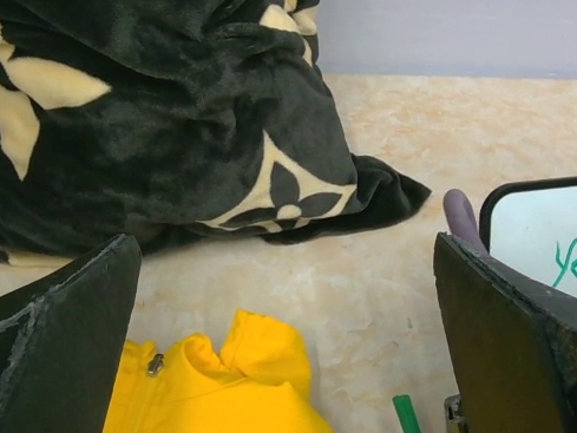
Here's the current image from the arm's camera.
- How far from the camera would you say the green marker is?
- 40.0 cm, roughly.
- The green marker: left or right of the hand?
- Right, as far as I can tell.
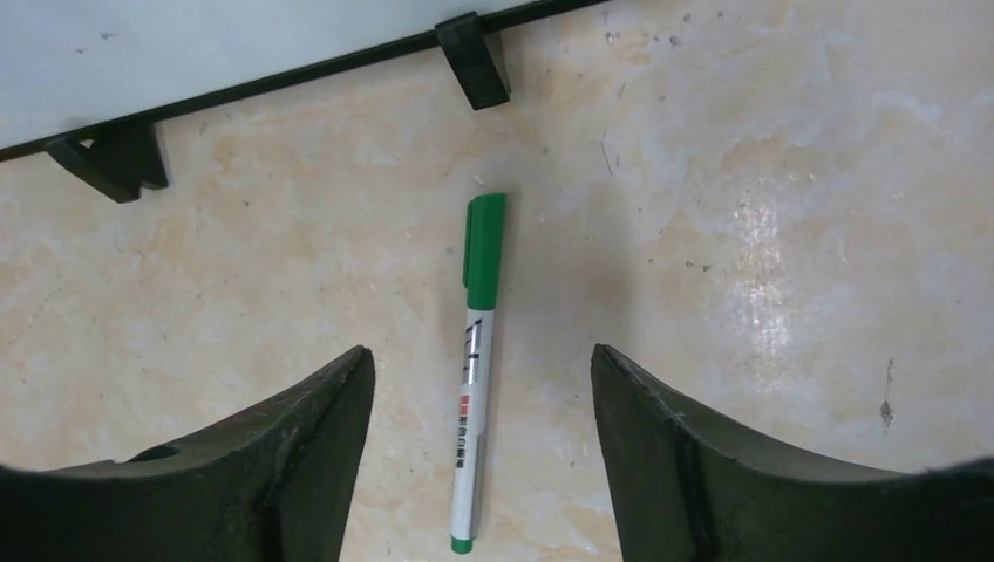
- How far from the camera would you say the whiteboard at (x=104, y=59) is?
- 16.2 cm, roughly.
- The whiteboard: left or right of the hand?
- Left, as far as I can tell.
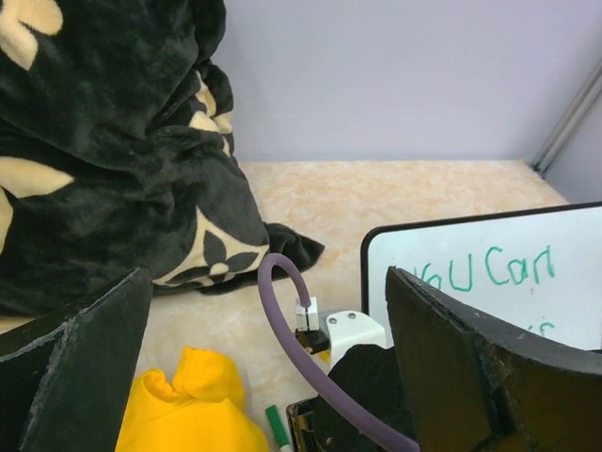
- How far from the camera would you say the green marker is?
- 40.5 cm, roughly.
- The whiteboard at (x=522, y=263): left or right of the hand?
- Right, as far as I can tell.
